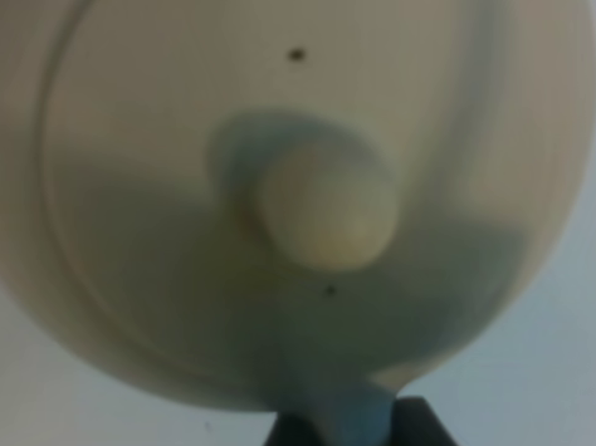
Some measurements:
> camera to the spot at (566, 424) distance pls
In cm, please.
about 33.4 cm
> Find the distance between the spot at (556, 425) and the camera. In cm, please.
about 33.5 cm
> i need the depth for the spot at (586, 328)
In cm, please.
about 31.7 cm
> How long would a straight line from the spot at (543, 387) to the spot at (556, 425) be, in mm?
about 20 mm
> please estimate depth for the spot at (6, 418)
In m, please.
about 0.338 m
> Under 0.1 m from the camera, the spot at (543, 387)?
no
